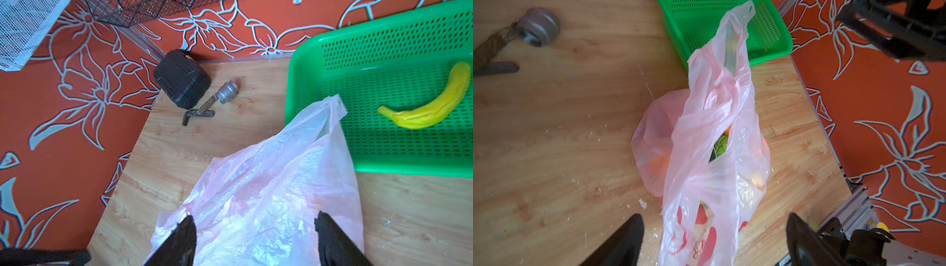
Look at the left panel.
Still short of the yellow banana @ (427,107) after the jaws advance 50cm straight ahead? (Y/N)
N
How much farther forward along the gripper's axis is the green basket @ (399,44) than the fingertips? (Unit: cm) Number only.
31.7
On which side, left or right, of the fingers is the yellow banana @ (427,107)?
right
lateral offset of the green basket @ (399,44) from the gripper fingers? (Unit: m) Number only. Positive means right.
+0.282
